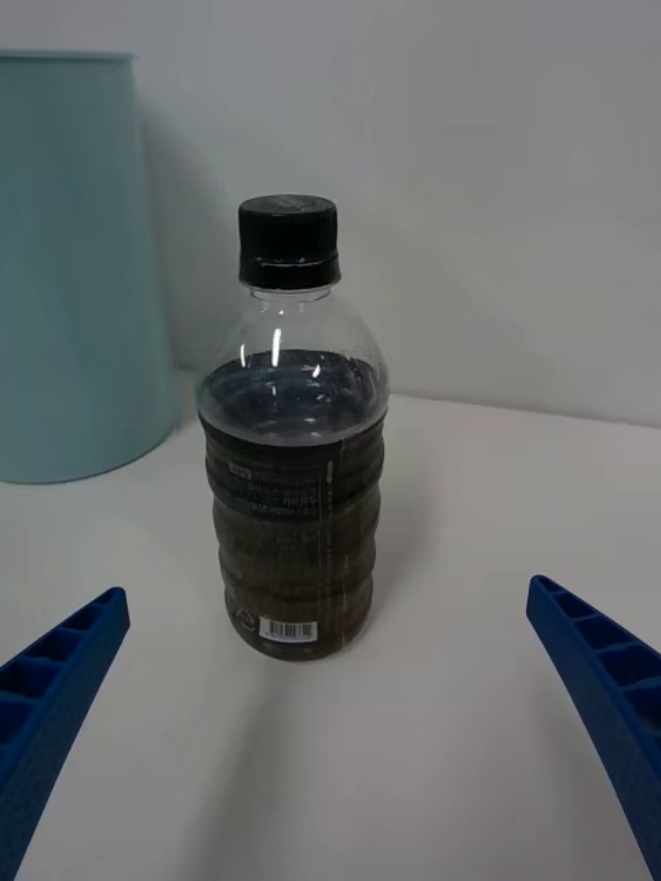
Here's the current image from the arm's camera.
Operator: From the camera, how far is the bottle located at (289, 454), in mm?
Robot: 168
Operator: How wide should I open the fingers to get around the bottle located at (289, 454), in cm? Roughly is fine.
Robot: 6
